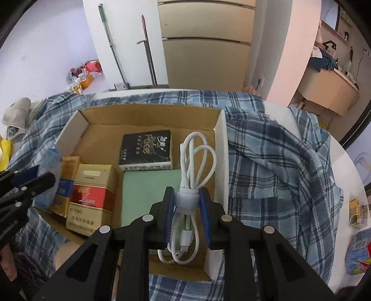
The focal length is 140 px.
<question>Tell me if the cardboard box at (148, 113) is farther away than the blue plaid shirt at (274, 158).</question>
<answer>yep</answer>
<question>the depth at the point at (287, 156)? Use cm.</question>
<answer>15.0 centimetres</answer>
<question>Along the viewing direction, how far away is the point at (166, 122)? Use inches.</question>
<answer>7.7 inches</answer>
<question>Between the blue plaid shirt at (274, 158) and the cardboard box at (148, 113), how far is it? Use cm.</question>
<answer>18.0 centimetres</answer>
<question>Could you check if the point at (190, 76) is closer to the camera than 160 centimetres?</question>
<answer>yep</answer>
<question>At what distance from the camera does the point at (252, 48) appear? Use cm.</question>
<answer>94.3 centimetres</answer>
